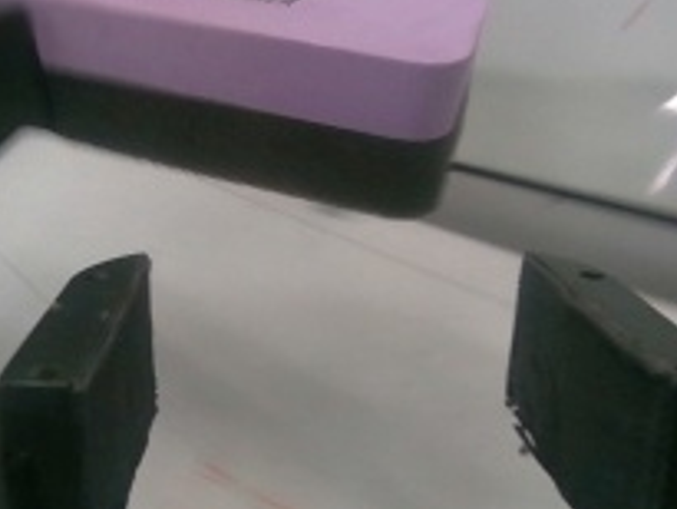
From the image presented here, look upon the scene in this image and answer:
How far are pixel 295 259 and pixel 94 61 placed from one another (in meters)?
0.159

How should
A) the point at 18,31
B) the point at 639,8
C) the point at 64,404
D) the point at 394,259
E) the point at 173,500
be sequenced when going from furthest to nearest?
the point at 394,259 > the point at 173,500 > the point at 639,8 > the point at 18,31 > the point at 64,404

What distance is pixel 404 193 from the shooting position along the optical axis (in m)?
0.122

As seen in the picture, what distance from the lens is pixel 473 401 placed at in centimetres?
20.3

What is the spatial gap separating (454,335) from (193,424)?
9.5cm

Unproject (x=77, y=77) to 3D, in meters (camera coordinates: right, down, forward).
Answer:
(-0.047, -0.032, 0.125)

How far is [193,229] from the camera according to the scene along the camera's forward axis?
0.323m

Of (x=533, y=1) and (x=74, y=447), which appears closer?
(x=74, y=447)

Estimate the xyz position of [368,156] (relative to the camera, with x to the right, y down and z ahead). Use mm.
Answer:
(5, -16, 119)

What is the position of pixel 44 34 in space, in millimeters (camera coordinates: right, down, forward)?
(-52, -39, 122)

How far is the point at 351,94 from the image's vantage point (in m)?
0.114

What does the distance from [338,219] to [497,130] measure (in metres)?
0.085

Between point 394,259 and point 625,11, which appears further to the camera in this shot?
point 394,259

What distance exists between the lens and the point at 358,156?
0.120 m

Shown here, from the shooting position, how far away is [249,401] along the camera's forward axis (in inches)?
9.45

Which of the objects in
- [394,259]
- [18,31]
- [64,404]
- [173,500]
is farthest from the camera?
[394,259]

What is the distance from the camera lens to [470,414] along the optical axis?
0.659 feet

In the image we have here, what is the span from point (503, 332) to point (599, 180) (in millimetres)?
51

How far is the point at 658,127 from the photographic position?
17.8cm

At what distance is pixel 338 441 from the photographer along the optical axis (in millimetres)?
214

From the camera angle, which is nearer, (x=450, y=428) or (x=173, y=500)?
(x=450, y=428)

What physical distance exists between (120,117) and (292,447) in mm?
127

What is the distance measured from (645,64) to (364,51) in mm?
97
